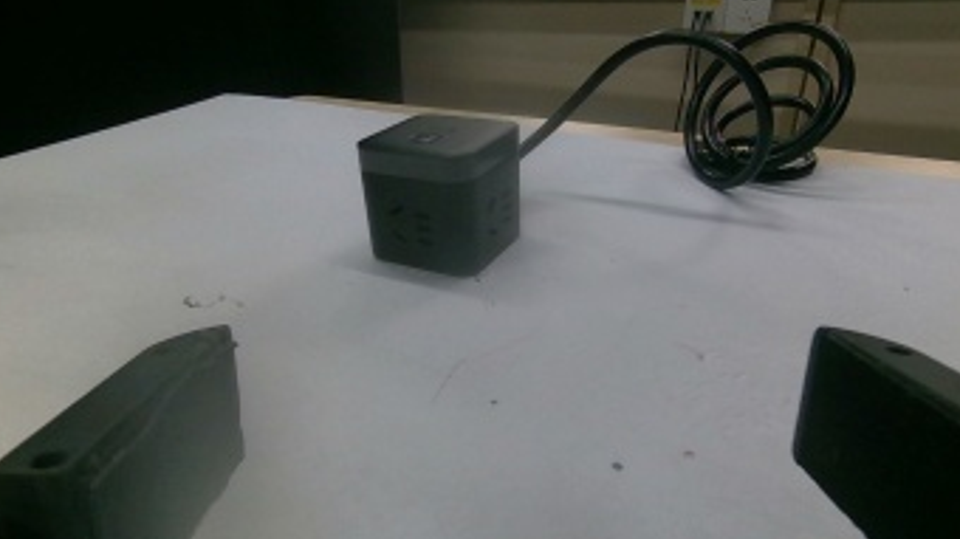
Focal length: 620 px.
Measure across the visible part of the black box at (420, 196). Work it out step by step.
Actual size ≈ 7.2 cm
Edge pixels: (365, 196), (518, 196)
Size in the image = 518 - 365 = 153 px
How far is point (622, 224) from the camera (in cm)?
31.8
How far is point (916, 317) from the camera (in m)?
0.228
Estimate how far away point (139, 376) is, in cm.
7.6
